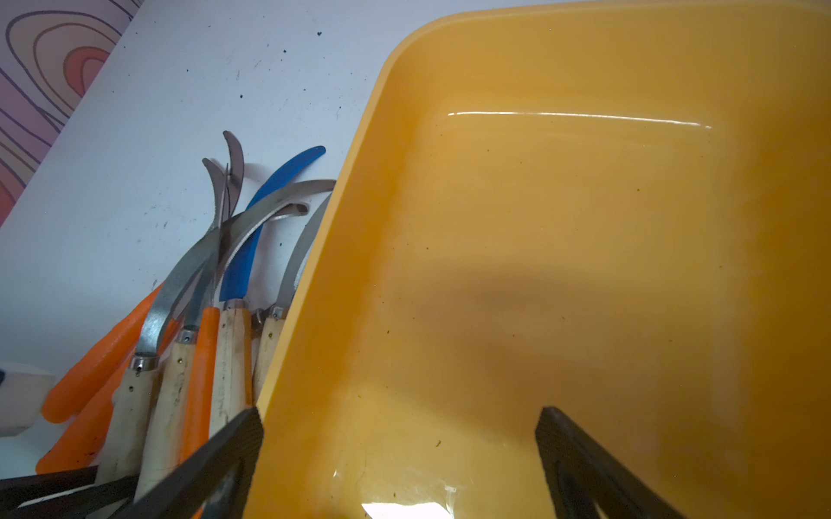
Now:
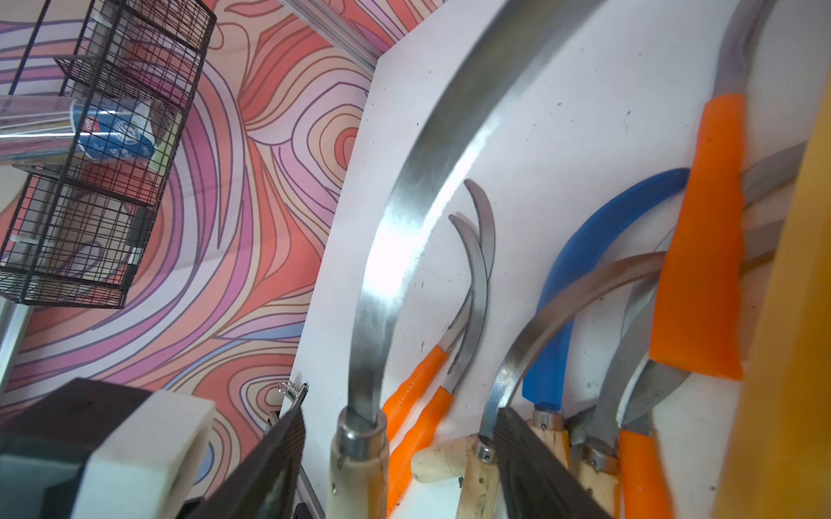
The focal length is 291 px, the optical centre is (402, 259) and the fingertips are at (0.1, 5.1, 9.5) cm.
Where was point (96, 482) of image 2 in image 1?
out of view
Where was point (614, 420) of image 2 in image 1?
[292, 285]
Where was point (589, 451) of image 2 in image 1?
[273, 309]
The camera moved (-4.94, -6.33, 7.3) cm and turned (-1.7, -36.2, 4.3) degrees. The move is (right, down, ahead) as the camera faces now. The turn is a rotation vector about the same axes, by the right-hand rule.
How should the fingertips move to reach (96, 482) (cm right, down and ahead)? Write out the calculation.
Match in image 1: out of view, so can't triangulate
Depth ≈ 8.0 cm
Right of the camera ≈ -8.5 cm
Down from the camera ≈ 5.8 cm
From the fingertips = (right, down, depth) - fingertips = (-8.5, 5.8, 8.0) - (0.1, 5.1, 9.5) = (-8.6, 0.7, -1.5) cm
Would the fingertips close on that exact spot? no
